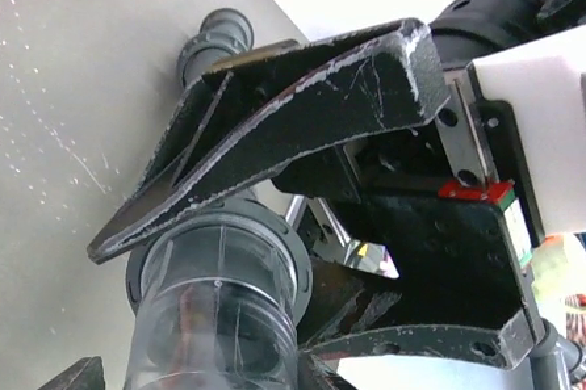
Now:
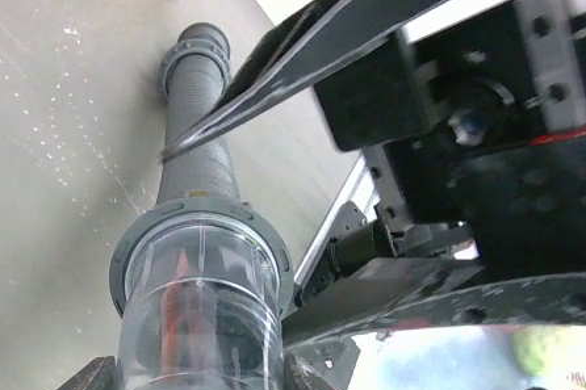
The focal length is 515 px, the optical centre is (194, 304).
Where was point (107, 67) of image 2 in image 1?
[50, 29]
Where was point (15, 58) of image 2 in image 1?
out of view
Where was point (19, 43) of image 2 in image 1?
out of view
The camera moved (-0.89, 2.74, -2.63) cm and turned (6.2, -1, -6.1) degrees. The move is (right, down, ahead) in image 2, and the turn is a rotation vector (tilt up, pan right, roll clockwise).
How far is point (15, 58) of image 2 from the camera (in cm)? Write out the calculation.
Same point in image 1: out of view, so can't triangulate
Estimated depth ≈ 40.7 cm
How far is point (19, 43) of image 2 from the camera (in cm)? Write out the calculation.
Same point in image 1: out of view, so can't triangulate
Estimated depth ≈ 41.4 cm
